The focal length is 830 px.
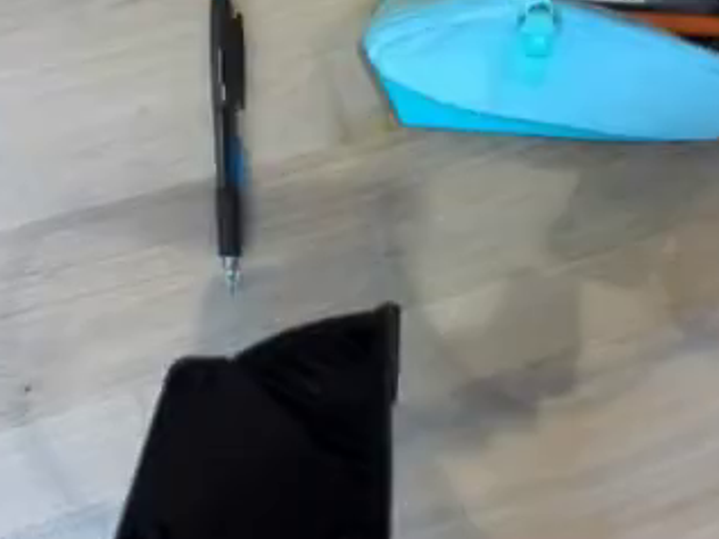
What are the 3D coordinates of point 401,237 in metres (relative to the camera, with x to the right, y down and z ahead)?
(0.022, -0.017, 0.428)

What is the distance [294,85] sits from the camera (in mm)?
419

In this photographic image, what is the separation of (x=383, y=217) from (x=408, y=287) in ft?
0.127

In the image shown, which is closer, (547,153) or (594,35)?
(594,35)

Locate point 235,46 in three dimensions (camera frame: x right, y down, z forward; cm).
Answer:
(-6.0, -11.0, 41.0)

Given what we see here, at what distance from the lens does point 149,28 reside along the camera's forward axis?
0.410 metres

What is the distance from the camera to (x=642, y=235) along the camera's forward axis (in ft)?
1.463

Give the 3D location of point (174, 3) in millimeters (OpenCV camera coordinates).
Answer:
(-91, -131, 411)

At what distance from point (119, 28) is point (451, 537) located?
1.004 feet

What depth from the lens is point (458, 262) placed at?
0.432 metres

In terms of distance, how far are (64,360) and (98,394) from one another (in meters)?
0.023

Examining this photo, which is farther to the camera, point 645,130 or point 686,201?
point 686,201

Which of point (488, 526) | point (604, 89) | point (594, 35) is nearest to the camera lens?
point (594, 35)

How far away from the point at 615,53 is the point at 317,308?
0.187 meters

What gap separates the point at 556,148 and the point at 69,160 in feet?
0.810

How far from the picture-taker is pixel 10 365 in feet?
1.321

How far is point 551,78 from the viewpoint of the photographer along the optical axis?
380 mm

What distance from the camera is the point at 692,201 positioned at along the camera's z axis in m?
0.450

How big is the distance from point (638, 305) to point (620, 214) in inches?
2.00

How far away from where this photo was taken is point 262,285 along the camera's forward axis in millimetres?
418

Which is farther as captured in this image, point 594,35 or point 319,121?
point 319,121

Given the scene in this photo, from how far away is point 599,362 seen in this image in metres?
0.443

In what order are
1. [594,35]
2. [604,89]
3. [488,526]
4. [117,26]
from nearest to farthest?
[594,35] → [604,89] → [117,26] → [488,526]
